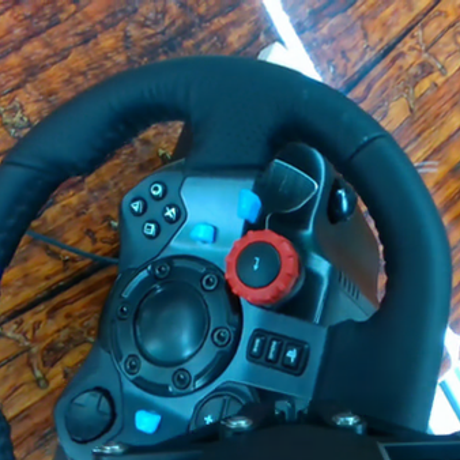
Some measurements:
In reality, the red dial is 35 mm wide.
From where the picture was taken, the red dial is about 288 mm away.
